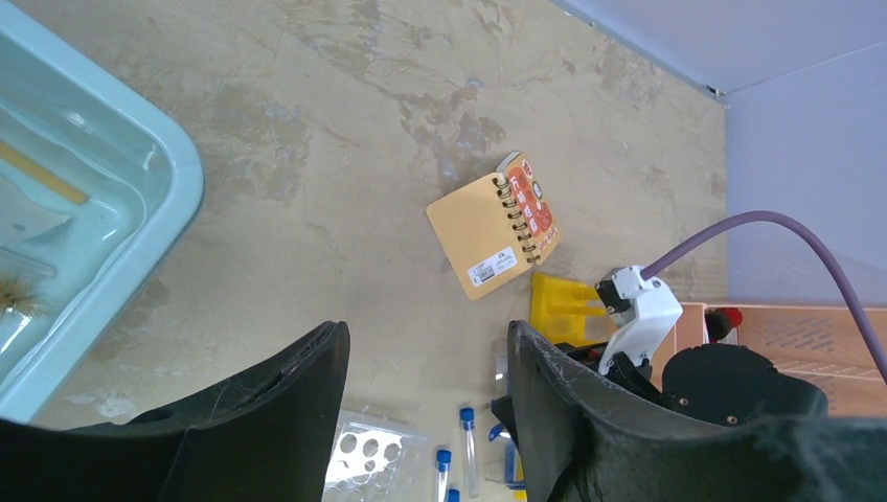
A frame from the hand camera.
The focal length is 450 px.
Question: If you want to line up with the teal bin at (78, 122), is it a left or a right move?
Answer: Left, that's it.

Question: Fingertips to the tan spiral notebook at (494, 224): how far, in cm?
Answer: The gap is 29.8 cm.

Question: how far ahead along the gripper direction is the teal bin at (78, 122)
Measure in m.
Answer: 0.094 m from the fingertips.

